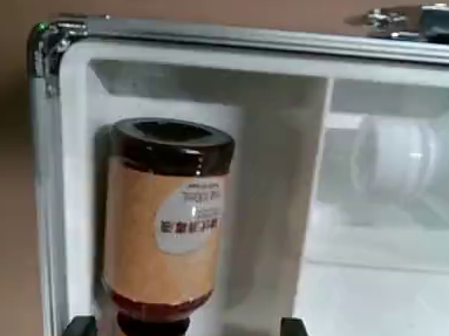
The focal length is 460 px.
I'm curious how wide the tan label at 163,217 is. 40 mm.
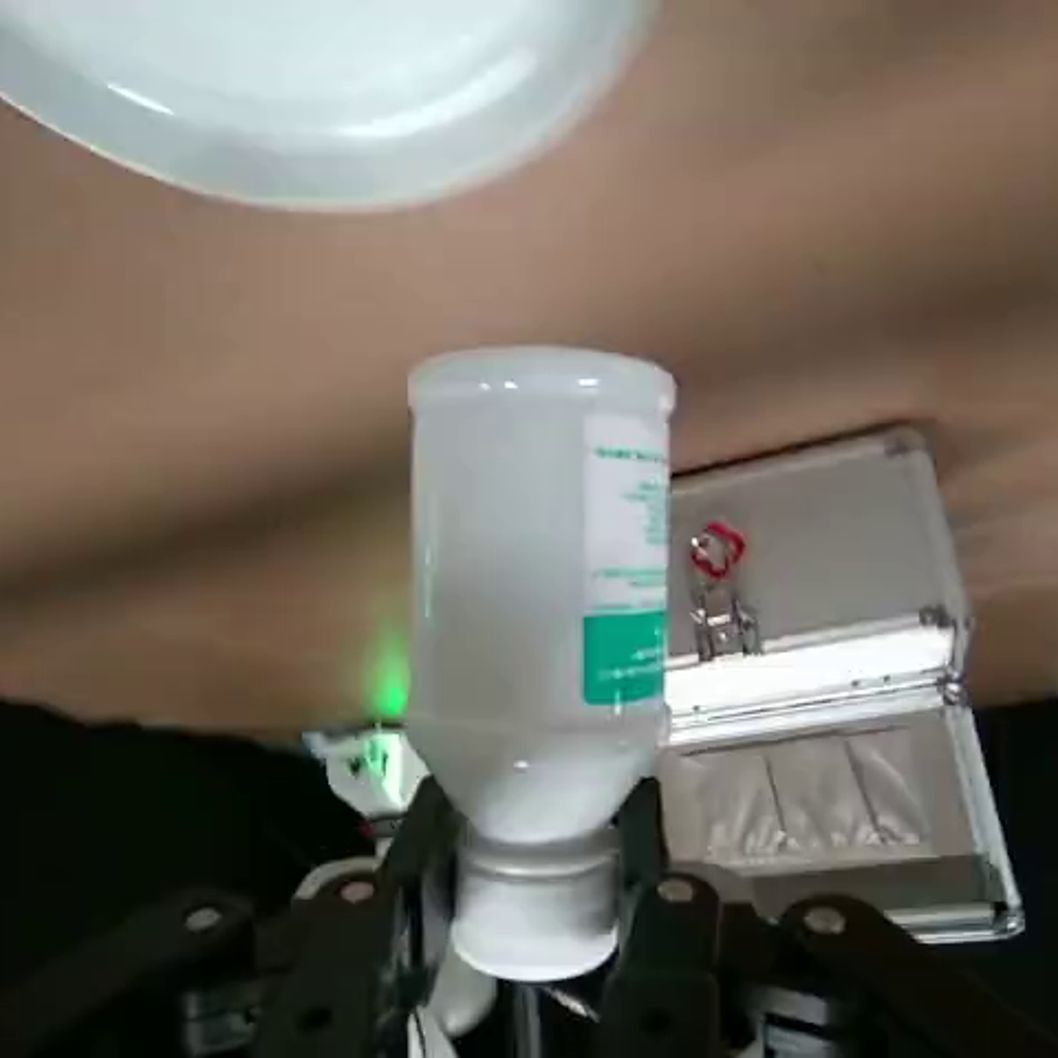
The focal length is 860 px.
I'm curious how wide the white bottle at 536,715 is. 39 mm.
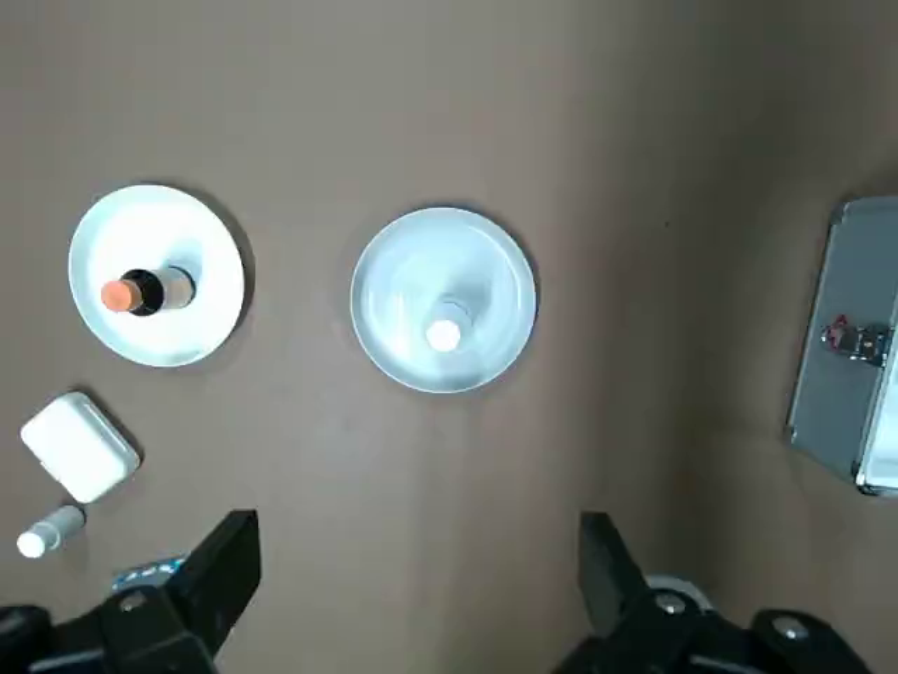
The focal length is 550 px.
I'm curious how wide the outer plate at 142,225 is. 183 mm.
